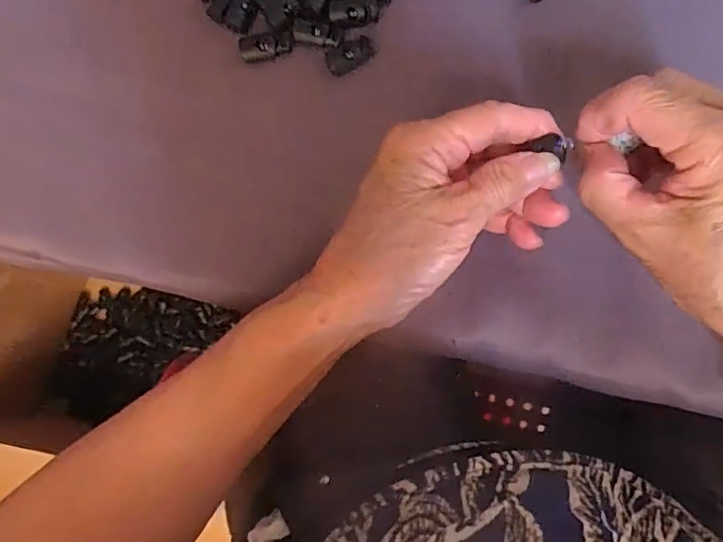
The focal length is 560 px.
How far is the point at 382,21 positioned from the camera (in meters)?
0.320

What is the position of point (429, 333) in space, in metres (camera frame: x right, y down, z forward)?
(0.037, 0.033, 0.291)

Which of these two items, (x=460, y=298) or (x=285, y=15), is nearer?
(x=460, y=298)

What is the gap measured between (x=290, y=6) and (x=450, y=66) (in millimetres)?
98

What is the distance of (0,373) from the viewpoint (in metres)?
0.772

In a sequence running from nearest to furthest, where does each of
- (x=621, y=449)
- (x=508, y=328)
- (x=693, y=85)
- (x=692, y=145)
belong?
(x=692, y=145) < (x=693, y=85) < (x=508, y=328) < (x=621, y=449)

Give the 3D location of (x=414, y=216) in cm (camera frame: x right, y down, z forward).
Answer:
(2.3, -2.3, 23.1)

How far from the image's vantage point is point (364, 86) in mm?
320

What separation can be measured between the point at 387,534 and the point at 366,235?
0.153 m

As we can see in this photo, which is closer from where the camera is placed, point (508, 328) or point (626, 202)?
point (626, 202)

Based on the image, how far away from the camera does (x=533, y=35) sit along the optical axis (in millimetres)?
312

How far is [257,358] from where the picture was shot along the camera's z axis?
24.8cm

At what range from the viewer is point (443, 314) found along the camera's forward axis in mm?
292

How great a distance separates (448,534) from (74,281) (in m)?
0.750

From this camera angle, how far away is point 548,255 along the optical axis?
0.283 meters

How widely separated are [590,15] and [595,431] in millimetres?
339

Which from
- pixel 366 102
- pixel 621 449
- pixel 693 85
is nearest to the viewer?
pixel 693 85

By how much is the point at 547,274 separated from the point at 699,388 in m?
0.097

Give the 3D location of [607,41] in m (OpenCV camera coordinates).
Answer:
(0.143, -0.134, 0.304)

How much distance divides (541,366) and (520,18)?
0.663 ft

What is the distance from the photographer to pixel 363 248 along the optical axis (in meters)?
0.231

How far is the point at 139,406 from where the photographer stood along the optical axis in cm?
26.7

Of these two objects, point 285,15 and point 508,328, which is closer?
point 508,328
